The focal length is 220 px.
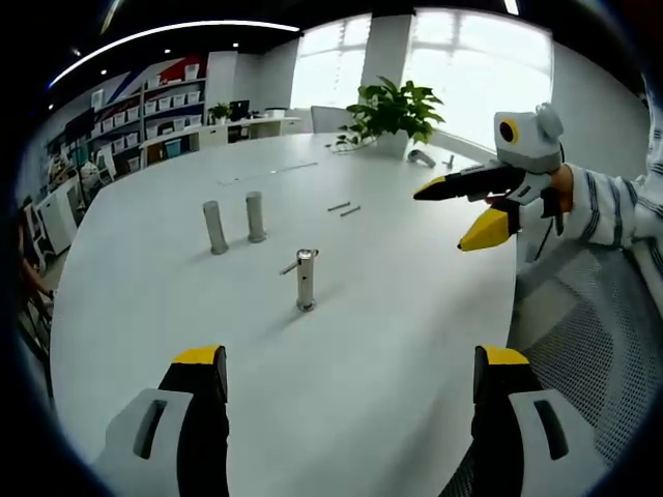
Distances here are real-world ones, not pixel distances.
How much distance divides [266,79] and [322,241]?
17.903 ft

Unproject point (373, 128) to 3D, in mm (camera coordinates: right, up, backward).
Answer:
(110, 498, -770)

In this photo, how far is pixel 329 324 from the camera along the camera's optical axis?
0.191 metres

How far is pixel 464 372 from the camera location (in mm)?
158

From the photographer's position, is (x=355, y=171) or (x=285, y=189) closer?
(x=285, y=189)

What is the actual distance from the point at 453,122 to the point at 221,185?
7.956ft

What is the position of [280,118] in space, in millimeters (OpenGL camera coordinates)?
(-989, 2034, -2744)

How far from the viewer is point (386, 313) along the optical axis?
209 millimetres

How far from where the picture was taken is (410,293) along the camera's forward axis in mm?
234

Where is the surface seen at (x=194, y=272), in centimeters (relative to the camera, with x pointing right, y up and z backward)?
(-17.8, -2.3, -21.2)

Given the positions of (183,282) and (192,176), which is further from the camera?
(192,176)

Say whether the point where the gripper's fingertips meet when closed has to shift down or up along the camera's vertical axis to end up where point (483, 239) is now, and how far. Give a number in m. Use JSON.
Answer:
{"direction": "up", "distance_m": 0.069}

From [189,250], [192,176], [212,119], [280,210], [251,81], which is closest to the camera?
[189,250]

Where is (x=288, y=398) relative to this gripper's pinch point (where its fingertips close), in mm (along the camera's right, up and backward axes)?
(-46, -48, -16)

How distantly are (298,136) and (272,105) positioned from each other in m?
3.965

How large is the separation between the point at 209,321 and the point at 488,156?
249.9cm

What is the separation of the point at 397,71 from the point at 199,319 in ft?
9.798

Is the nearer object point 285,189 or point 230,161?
point 285,189

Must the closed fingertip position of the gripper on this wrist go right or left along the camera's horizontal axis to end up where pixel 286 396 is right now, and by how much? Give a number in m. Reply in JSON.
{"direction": "left", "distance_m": 0.047}

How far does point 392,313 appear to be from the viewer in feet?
0.688

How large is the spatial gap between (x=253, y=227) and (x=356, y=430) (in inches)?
9.79

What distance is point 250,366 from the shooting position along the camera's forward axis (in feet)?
0.479

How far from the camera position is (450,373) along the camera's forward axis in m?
0.158

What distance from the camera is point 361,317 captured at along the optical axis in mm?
202

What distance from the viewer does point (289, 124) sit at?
9.056 ft

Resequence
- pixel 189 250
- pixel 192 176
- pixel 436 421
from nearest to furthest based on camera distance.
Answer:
pixel 436 421
pixel 189 250
pixel 192 176

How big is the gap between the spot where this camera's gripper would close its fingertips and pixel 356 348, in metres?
0.064
